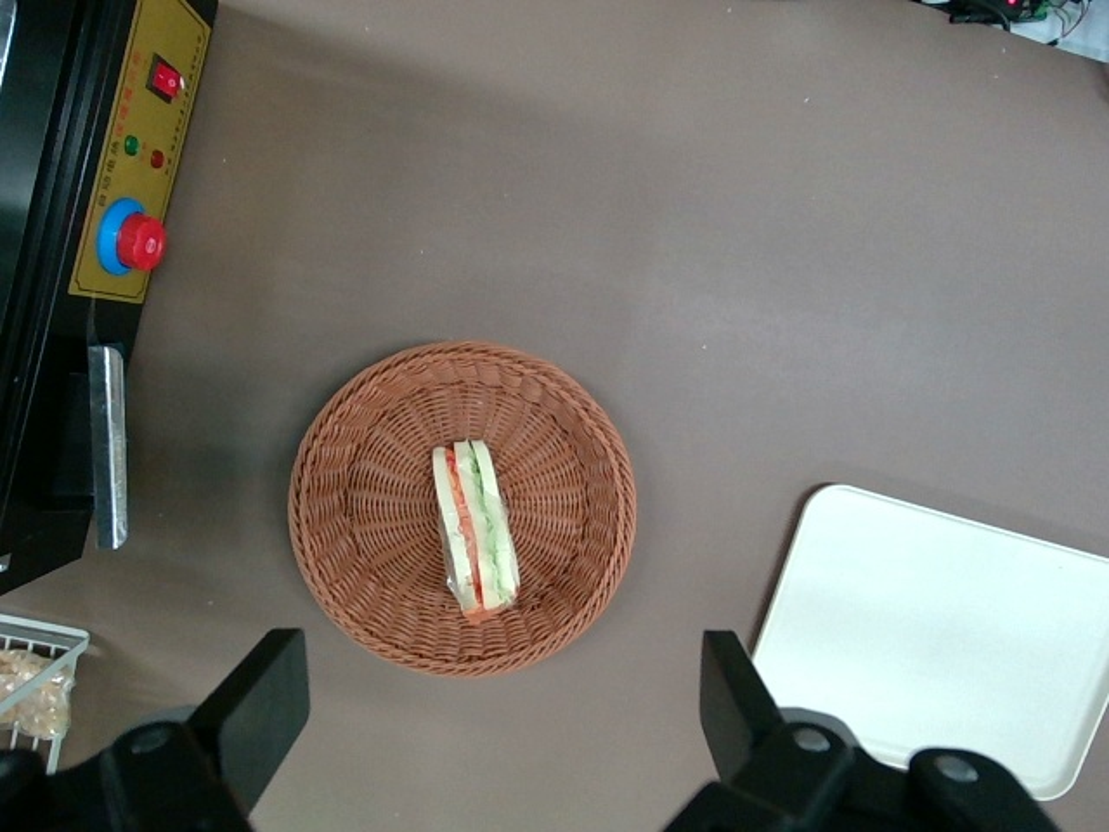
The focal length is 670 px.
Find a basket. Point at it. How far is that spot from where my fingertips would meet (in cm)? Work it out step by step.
Where the fingertips would meet: at (509, 640), depth ~ 16.3 cm
Basket: at (347, 571), depth ~ 59.7 cm
Forward = object depth - fingertip depth = 59.7 - 16.3 = 43.4 cm
Right of the fingertips ~ -17.6 cm
Down from the fingertips ~ 7.8 cm
Straight-line distance = sqrt(forward**2 + right**2 + down**2) = sqrt(43.4**2 + (-17.6)**2 + 7.8**2) = 47.5 cm
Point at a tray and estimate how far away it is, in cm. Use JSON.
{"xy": [936, 642], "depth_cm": 66.8}
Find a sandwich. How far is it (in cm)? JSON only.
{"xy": [473, 529], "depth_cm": 53.5}
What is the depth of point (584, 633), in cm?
64.9
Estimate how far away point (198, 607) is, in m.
0.62
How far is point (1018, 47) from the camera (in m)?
0.59
